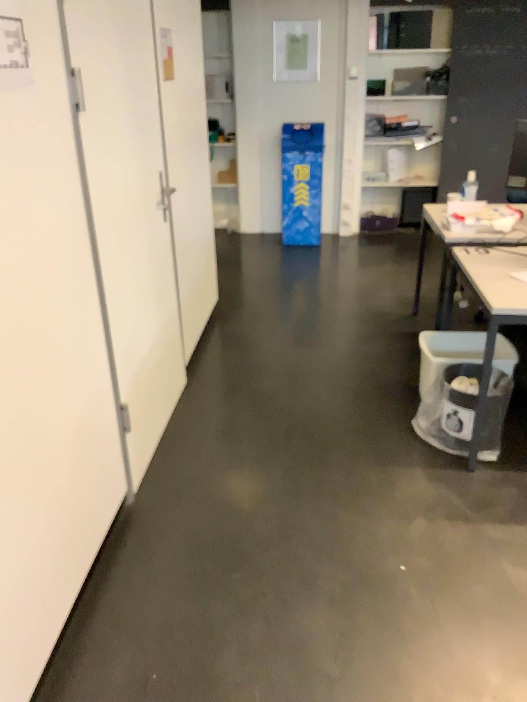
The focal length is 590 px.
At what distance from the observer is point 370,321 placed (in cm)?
399

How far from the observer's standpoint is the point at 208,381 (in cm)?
325

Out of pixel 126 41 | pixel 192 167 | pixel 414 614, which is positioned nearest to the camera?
pixel 414 614

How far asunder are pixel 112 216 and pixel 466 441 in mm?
1705

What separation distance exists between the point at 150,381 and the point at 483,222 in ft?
6.55

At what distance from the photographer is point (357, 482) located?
7.95ft

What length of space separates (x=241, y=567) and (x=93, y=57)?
175 cm

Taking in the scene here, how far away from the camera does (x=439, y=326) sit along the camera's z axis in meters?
3.04

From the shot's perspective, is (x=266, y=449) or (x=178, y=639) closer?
(x=178, y=639)

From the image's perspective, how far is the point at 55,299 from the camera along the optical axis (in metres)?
1.65

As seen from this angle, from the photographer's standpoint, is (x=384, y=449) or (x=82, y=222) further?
(x=384, y=449)

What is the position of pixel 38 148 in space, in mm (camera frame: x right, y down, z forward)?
(-584, -510, 1546)

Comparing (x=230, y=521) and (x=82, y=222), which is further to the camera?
(x=230, y=521)

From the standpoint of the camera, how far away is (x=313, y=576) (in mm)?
1981

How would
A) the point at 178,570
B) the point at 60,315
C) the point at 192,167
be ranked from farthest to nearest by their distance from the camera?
1. the point at 192,167
2. the point at 178,570
3. the point at 60,315

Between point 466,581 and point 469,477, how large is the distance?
22.3 inches

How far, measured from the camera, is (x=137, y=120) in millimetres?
2398

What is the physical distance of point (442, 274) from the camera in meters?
3.04

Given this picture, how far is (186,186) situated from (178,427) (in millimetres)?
1399

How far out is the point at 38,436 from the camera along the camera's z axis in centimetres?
157

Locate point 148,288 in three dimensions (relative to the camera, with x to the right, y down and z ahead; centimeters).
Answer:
(-49, -24, 256)

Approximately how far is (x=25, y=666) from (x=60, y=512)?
394mm

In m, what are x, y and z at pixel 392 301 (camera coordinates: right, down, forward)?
(0.95, -0.30, 4.32)
